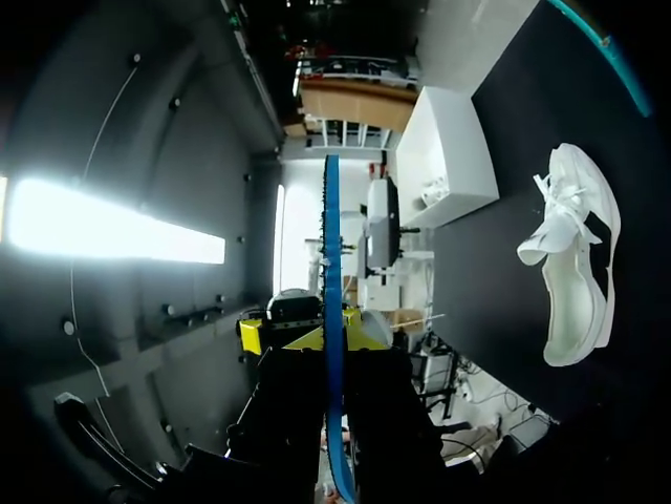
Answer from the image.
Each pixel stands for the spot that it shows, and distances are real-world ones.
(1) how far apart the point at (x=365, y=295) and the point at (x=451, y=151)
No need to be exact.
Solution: 366 centimetres
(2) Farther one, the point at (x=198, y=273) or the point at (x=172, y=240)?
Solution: the point at (x=198, y=273)
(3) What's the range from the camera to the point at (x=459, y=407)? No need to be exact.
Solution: 136 centimetres
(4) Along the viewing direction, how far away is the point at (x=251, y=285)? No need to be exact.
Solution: 481 centimetres
